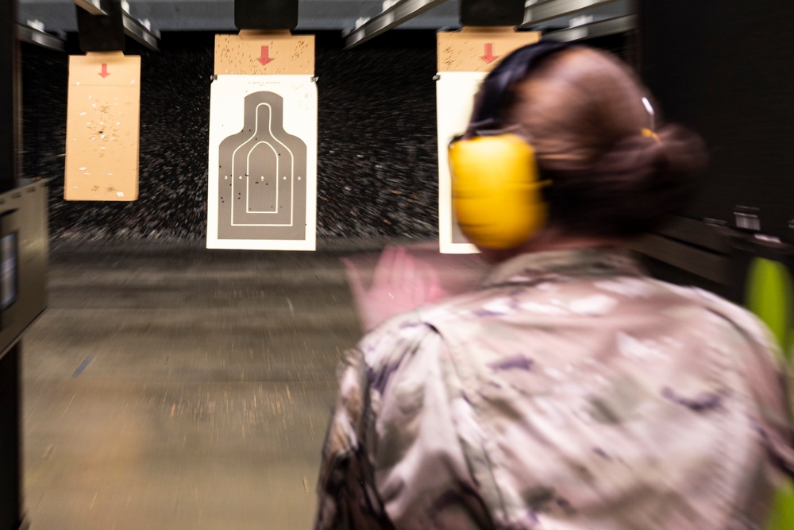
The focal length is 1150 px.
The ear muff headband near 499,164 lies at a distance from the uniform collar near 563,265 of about 12.0 centimetres.
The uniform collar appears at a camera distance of 114.4 centimetres.
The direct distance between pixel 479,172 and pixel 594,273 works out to 15.6 centimetres.
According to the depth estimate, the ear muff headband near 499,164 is 114.8 centimetres from the camera.
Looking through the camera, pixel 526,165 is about 113.4 centimetres away.
